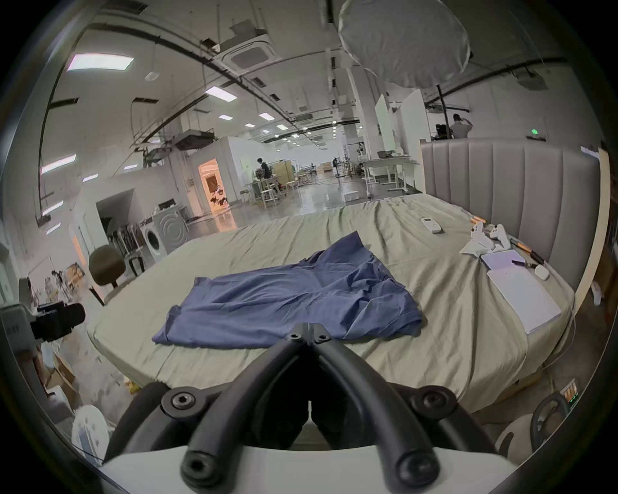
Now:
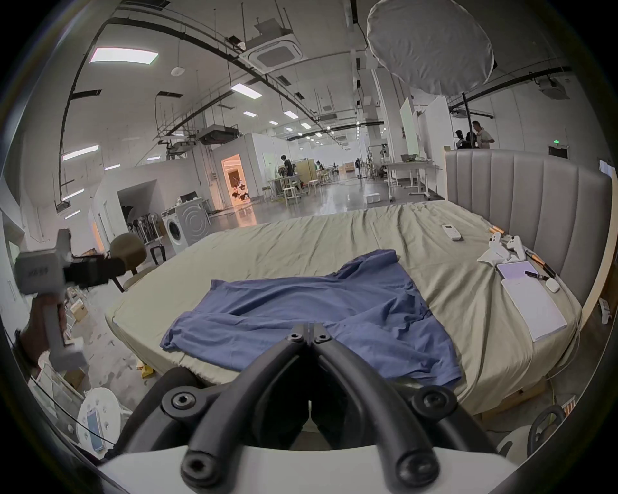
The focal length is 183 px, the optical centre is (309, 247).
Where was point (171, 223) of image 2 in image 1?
[149, 232]
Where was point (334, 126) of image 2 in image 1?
[310, 127]
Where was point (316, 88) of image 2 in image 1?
[291, 89]
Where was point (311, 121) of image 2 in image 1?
[287, 122]
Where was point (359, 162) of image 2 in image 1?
[336, 161]
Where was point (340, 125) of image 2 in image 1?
[316, 125]
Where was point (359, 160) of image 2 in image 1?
[336, 159]
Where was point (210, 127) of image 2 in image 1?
[186, 132]
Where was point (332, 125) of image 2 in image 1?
[308, 125]
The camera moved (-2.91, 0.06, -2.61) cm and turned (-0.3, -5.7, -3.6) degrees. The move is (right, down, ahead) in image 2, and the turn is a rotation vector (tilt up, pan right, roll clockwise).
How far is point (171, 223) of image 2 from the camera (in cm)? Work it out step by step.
Match in image 1: (149, 232)
Lens distortion: too large to triangulate
Estimated depth ~ 243.6 cm
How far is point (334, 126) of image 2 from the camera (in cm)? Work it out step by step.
Match in image 1: (310, 127)
Lens distortion: too large to triangulate
Estimated depth ~ 691.6 cm
